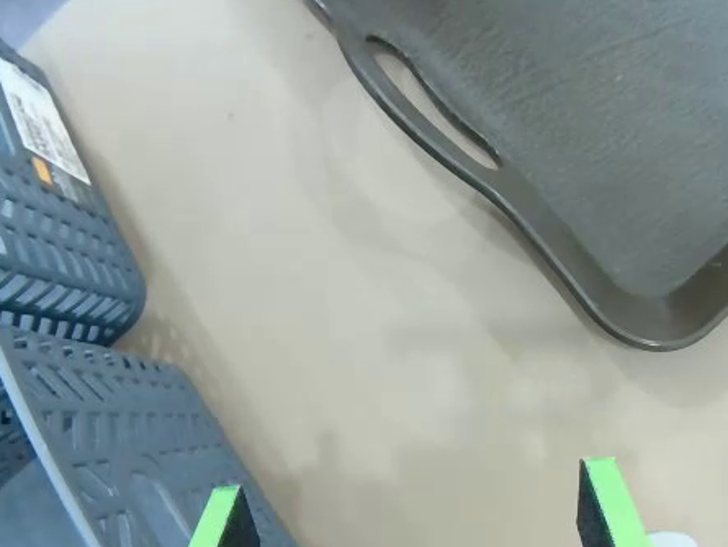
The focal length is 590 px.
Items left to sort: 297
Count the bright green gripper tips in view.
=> Two
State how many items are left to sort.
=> 297 items
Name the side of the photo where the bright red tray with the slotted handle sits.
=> The tray is dark grey, not red; it's at the upper right
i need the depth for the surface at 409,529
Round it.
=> Approximately 23 cm
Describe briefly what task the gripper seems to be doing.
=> Possibly moving items on a table
